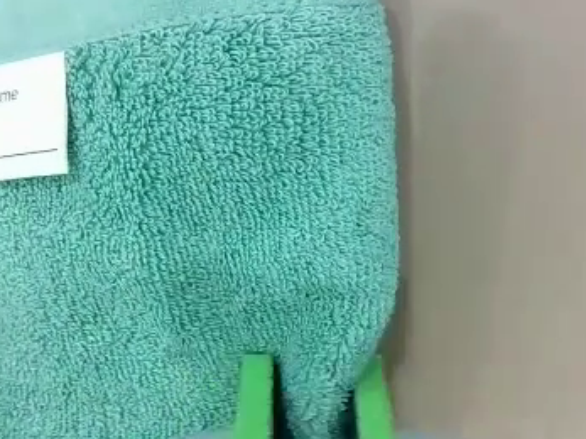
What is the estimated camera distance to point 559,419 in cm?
15.2

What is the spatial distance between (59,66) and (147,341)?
70 mm

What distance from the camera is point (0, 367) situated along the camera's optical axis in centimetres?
15.4

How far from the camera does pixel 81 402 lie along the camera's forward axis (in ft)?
0.491

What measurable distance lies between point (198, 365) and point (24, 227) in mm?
56

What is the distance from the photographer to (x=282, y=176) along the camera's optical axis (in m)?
0.132

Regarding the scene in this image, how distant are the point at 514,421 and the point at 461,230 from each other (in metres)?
0.056

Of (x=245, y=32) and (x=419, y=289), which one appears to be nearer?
(x=245, y=32)

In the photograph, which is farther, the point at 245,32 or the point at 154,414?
the point at 154,414

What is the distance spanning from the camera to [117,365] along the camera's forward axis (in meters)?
0.147

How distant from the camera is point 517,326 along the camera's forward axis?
0.493ft

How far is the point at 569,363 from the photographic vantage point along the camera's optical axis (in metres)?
0.149

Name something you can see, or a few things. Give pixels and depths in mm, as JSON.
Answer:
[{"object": "green towel", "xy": [134, 237], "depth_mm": 140}]

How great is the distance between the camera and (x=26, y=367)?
152 mm

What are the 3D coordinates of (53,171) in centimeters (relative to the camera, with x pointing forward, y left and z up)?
(14.0, 5.8, 1.2)

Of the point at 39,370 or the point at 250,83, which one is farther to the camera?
the point at 39,370

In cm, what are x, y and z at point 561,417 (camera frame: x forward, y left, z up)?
(15.2, -7.4, -5.5)
